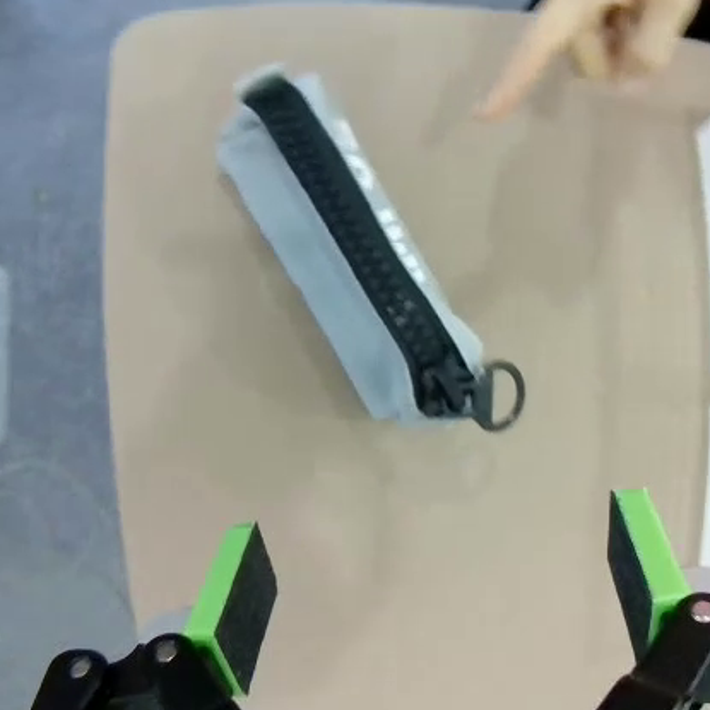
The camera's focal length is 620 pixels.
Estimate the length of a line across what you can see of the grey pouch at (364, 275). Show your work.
Real size ≈ 21.5 cm
Opposite edges: (240, 93), (461, 416)
Apparent size = √((461 − 240)² + (416 − 93)²) = 391 px
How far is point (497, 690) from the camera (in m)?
0.421
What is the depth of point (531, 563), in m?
0.420
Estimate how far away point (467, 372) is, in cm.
33.3
